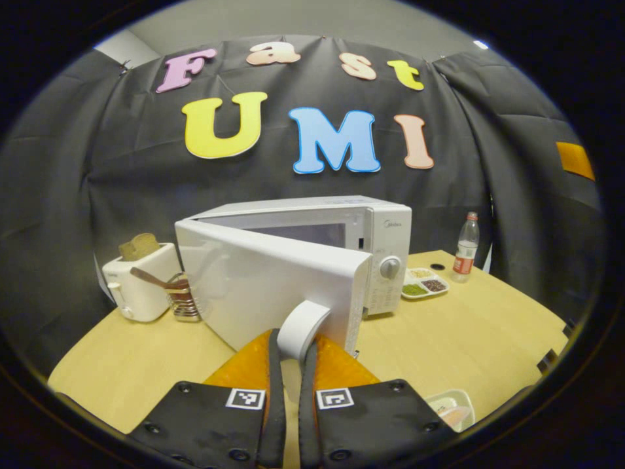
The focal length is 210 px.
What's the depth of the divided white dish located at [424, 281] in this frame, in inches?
21.9

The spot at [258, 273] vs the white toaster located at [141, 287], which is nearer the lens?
spot at [258, 273]

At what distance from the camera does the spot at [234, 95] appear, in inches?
25.1

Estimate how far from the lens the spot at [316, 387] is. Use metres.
0.070

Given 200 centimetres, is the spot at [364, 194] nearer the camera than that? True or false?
True

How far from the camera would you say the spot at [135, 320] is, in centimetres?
36.7

